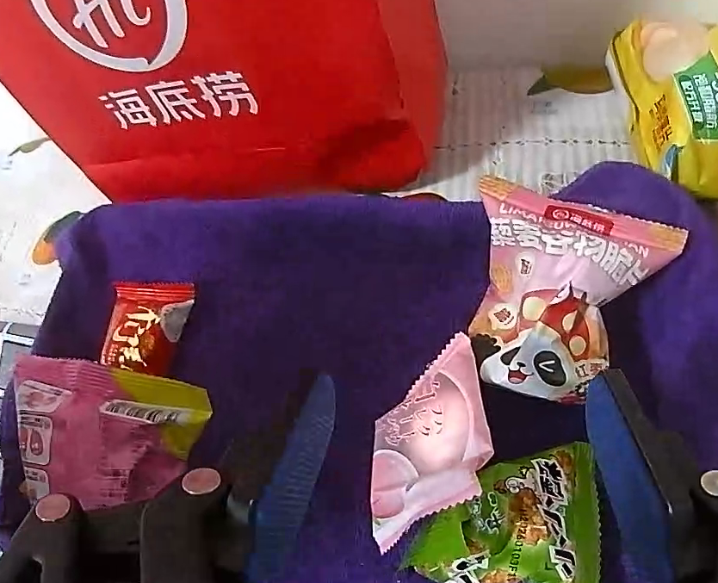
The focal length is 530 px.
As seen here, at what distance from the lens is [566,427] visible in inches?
7.78

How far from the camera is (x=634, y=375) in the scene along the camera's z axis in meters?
0.190

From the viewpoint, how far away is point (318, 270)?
25.5 cm

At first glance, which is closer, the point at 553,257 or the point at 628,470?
the point at 628,470

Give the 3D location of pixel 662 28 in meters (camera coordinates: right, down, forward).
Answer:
(0.154, -0.137, 0.217)

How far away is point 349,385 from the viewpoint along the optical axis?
234mm

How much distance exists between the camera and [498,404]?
21.2 centimetres

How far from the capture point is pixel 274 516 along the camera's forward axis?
0.081 meters

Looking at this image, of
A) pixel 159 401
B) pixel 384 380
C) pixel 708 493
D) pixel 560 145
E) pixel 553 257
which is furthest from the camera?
pixel 560 145

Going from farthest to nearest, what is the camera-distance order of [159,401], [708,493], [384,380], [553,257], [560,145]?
[560,145] → [384,380] → [159,401] → [553,257] → [708,493]

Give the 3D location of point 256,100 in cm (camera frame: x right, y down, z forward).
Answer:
(-4.8, -8.3, 22.2)

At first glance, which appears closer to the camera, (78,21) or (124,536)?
(124,536)

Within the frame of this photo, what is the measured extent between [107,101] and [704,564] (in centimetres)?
29.1

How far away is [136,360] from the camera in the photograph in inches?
9.76

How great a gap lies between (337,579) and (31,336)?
259 mm

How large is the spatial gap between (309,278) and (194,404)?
3.31 inches

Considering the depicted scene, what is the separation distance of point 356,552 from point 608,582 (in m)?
0.100

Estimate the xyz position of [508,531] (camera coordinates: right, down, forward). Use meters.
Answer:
(0.044, 0.077, 0.151)

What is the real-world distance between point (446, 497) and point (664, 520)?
0.090 m

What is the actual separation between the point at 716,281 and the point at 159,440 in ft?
0.761

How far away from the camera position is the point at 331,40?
0.189 meters

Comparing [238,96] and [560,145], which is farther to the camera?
[560,145]

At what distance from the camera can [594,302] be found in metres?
0.176
